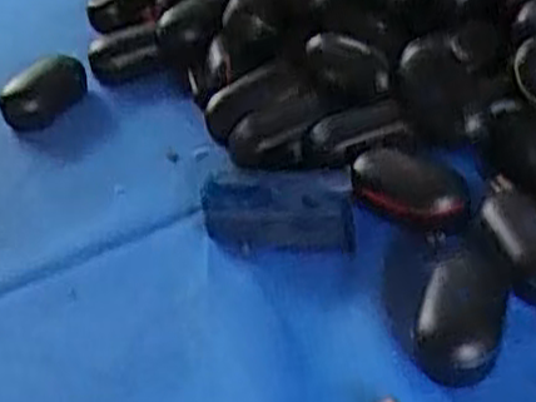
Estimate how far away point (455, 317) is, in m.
0.41
